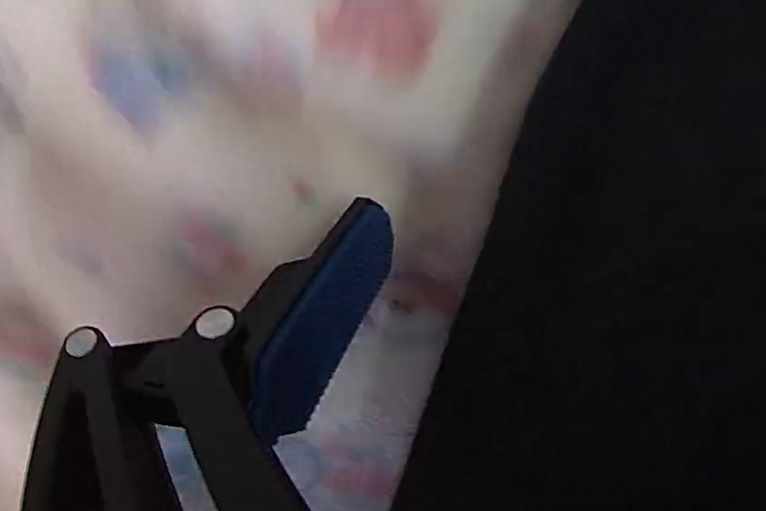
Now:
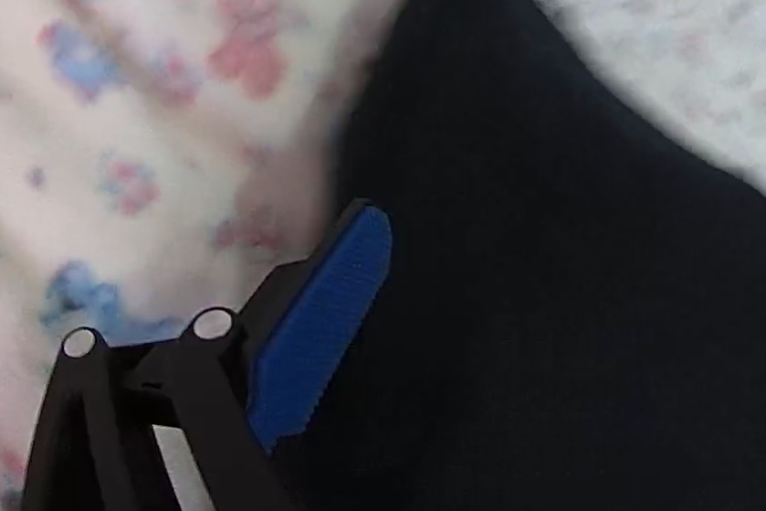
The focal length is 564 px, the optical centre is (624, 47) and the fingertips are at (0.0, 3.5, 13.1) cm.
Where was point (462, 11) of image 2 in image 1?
out of view
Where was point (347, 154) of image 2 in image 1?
[535, 131]
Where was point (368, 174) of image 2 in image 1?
[567, 160]
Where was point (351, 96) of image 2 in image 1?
[554, 43]
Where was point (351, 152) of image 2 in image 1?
[540, 127]
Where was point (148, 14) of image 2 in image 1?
out of view
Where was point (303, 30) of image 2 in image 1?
out of view
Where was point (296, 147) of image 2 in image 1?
[469, 140]
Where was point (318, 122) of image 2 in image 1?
[505, 94]
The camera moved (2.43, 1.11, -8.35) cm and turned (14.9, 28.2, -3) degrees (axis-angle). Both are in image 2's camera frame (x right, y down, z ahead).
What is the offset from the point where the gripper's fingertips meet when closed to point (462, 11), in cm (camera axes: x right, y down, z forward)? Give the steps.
Match in image 1: out of view, so can't triangulate
Depth by eye ≈ 22.2 cm
Right of the camera ≈ -6.6 cm
Down from the camera ≈ -1.5 cm
Offset = (right, down, depth) − fingertips = (-6.6, -1.5, 22.2) − (0.0, 3.5, 13.1) = (-6.6, -5.0, 9.1) cm
Between the fingers? no
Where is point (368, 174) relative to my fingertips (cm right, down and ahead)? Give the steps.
Match in image 1: (567, 160)
Lens distortion: large, but it mostly cancels out here
Without the rotation = (567, 160) rotated by (-14.9, -28.2, 3) degrees = (203, 360)
Parallax in y = 360 − 174 = 186 px
Pixels from centre = 360 − 47 = 313 px
Depth = (focal length × move down − pixels from centre × move ahead) ÷ parallax = (564 × 1.11 − 313 × (-8.35)) ÷ 186 = (626.04 − (-2613.55)) ÷ 186 = 3239.59 ÷ 186 = 17.4 cm
Right of the camera ≈ -8.7 cm
Down from the camera ≈ 4.3 cm
Offset = (right, down, depth) − fingertips = (-8.7, 4.3, 17.4) − (0.0, 3.5, 13.1) = (-8.7, 0.8, 4.3) cm
Between the fingers? no
